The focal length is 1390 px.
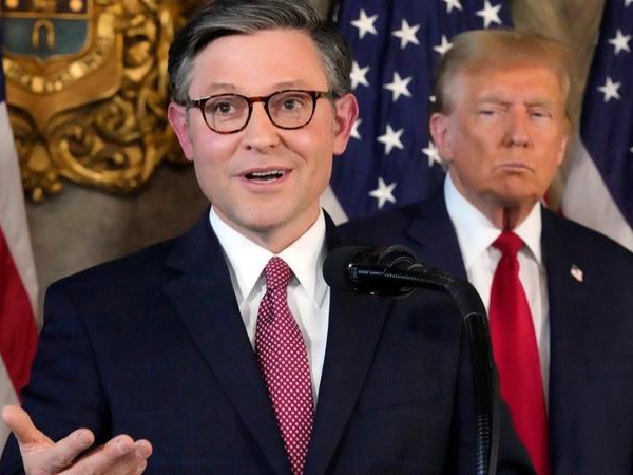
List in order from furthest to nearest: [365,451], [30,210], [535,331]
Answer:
[30,210] > [535,331] > [365,451]

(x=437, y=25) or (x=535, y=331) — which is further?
(x=437, y=25)

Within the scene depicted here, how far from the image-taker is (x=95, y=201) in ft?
12.4

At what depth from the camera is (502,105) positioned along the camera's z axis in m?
3.25

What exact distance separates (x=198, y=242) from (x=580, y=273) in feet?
4.21

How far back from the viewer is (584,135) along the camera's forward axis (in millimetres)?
4071

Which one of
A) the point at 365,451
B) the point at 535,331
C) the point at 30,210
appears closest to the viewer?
the point at 365,451

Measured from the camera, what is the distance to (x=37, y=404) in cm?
201

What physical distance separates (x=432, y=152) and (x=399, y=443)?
194 cm

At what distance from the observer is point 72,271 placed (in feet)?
12.5

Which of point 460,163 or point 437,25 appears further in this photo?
point 437,25

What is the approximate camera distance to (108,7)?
370 cm

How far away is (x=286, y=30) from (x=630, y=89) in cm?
210

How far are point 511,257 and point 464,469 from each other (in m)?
1.18

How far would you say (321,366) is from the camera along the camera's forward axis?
6.92ft

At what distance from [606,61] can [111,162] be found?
146cm

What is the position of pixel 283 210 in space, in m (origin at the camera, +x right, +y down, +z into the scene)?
(-0.05, -0.04, 2.14)

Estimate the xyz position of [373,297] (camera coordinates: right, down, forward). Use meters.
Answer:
(0.09, 0.09, 2.18)

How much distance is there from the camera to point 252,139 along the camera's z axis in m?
2.12

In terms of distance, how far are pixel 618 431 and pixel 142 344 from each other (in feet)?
4.65

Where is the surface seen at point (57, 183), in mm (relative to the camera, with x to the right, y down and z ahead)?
(-697, -146, 3728)

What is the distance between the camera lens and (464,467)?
6.74ft

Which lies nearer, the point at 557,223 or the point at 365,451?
the point at 365,451
